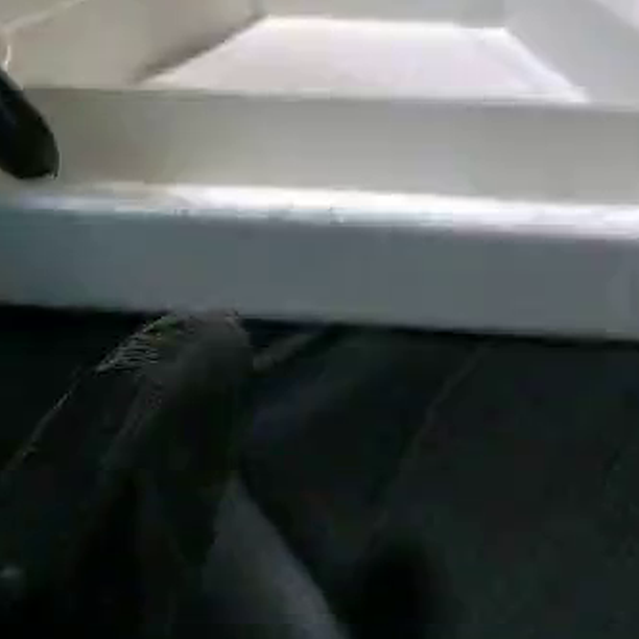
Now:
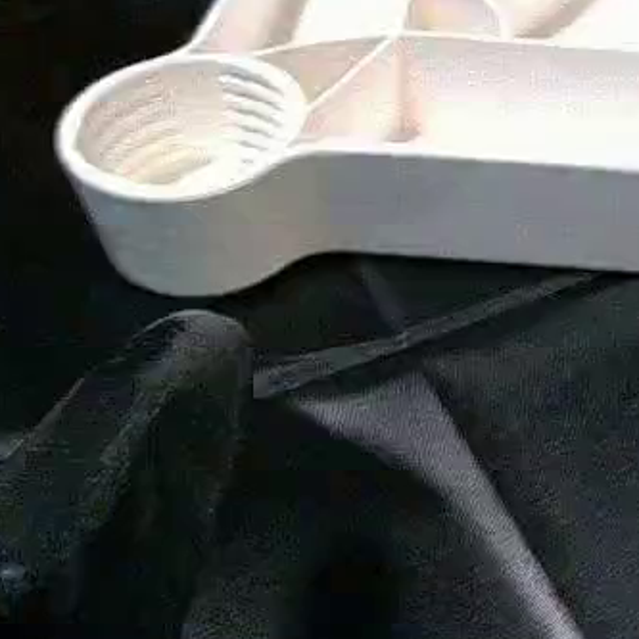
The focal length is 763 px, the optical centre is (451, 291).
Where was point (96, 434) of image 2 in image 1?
on the gripper
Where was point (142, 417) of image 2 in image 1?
on the gripper
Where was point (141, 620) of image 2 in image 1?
on the gripper
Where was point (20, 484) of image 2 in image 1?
on the gripper
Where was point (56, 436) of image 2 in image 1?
on the gripper
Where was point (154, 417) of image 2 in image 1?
on the gripper
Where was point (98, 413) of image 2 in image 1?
on the gripper
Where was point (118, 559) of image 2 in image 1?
on the gripper
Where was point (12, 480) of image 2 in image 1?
on the gripper
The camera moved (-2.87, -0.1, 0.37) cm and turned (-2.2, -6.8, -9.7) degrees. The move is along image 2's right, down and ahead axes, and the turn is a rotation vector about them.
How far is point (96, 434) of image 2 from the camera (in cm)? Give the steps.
Match in image 1: it moves with the camera, so can't triangulate
Depth by eye ~ 6.8 cm
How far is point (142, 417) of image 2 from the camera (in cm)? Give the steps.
Match in image 1: it moves with the camera, so can't triangulate
Depth by eye ~ 7.1 cm
